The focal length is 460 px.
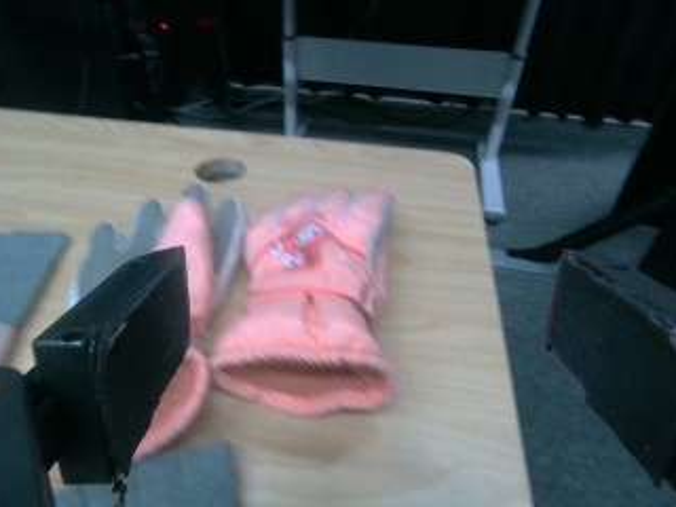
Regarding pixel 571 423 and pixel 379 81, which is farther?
pixel 379 81

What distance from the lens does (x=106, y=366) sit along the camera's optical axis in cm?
6.2

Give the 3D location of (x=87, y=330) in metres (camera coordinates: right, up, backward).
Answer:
(-0.034, -0.011, -0.061)

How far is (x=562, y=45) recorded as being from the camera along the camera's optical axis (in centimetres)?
183.0

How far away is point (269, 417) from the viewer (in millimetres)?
251

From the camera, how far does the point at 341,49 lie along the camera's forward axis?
1.553 meters

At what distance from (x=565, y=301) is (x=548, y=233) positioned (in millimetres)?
1407

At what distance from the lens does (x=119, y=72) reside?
1.542 m

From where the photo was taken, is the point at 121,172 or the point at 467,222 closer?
the point at 467,222

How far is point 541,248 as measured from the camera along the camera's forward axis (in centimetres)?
124.6

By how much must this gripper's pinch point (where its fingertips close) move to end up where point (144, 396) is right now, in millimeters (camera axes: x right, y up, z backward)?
(-37, -17, 38)

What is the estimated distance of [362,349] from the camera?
220 millimetres

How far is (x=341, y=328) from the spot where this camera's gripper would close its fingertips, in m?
0.120

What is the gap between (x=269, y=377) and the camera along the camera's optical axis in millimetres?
248

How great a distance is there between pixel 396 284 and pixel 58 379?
0.289m

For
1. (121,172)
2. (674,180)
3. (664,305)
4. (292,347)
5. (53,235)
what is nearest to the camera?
(664,305)

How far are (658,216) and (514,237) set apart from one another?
34.2 centimetres

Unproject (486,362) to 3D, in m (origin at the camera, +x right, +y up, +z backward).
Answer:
(0.092, -0.068, -0.288)

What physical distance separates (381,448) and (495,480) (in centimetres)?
5.8

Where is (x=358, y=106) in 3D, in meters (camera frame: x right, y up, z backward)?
(0.088, 0.652, -2.043)

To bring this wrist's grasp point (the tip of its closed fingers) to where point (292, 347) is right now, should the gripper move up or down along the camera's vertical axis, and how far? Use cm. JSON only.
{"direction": "down", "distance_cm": 3.9}

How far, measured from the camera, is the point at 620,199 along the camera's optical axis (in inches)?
46.73

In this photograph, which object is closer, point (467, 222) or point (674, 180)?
point (467, 222)

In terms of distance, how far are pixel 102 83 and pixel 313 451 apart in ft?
5.239

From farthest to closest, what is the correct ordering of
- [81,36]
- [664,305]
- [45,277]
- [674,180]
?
1. [81,36]
2. [674,180]
3. [45,277]
4. [664,305]

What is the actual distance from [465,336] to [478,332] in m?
0.010

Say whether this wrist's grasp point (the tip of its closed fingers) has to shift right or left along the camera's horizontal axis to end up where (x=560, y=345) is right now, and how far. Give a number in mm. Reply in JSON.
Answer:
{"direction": "right", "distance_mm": 38}
